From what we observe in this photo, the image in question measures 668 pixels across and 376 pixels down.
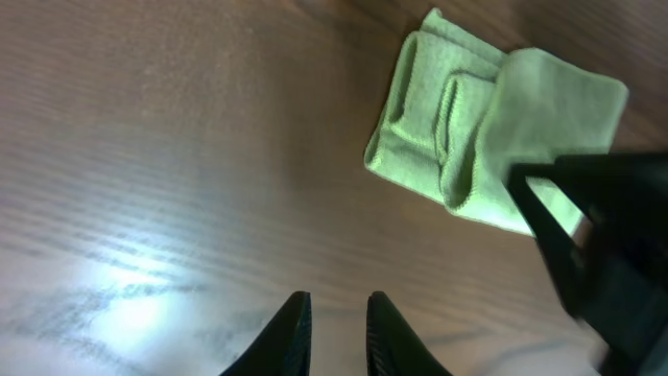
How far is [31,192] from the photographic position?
0.602 ft

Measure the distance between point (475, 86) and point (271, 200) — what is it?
0.520 ft

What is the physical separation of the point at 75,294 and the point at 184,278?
0.192ft

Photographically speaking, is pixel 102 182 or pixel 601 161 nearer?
pixel 601 161

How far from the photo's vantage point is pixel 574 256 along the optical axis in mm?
133

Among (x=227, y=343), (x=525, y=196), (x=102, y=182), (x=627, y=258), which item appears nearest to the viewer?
(x=627, y=258)

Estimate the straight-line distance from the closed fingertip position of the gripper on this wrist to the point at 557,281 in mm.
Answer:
101

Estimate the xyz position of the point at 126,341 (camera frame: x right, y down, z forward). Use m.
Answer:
(-0.127, 0.092, 0.203)

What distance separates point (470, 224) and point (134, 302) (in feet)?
0.777

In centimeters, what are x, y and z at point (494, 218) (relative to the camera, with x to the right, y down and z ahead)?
(10.3, 2.0, 22.1)

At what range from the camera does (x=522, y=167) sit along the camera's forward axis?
0.566 ft

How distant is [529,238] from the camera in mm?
280

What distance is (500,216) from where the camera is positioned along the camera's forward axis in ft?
0.721

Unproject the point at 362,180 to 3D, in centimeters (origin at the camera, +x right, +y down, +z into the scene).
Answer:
(1.8, -0.6, 23.5)

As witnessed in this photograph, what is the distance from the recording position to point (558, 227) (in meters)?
0.150

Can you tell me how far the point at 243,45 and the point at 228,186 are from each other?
8.7 centimetres

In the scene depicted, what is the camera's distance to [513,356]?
28.7 centimetres

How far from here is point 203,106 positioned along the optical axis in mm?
203

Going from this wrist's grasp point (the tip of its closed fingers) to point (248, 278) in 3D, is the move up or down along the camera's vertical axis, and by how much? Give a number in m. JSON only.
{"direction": "down", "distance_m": 0.024}

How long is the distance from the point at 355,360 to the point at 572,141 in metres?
0.218

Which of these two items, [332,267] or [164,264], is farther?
[332,267]

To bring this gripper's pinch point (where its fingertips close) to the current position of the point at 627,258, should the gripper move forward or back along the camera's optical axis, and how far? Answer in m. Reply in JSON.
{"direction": "forward", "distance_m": 0.018}

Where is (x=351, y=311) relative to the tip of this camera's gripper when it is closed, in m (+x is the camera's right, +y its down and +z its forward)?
(0.011, 0.054, 0.146)

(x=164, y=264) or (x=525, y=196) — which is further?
(x=164, y=264)

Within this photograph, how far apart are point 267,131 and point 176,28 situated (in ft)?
0.253

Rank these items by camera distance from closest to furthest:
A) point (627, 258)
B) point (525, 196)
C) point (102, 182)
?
point (627, 258)
point (525, 196)
point (102, 182)

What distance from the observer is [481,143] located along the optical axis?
0.223 m
